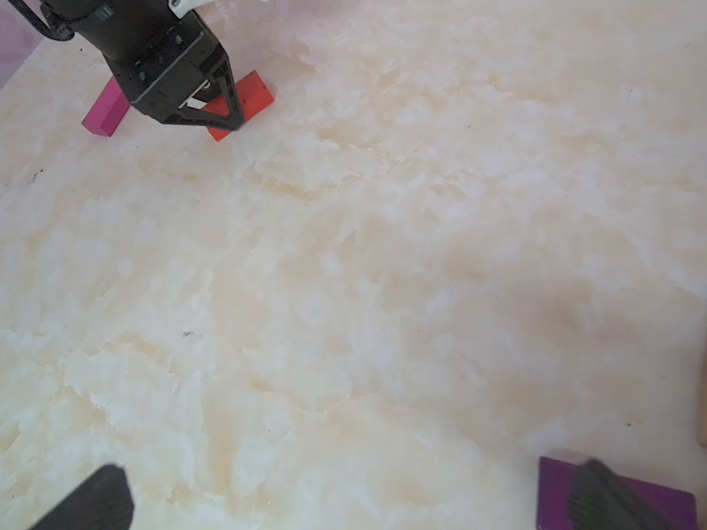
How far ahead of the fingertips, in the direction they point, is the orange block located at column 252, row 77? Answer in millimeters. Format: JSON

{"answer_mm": 330}

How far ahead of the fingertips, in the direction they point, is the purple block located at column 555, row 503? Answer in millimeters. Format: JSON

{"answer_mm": 67}

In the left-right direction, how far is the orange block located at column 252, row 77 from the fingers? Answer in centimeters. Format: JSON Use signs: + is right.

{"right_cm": -7.9}

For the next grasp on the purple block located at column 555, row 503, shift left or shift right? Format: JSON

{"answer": "right"}

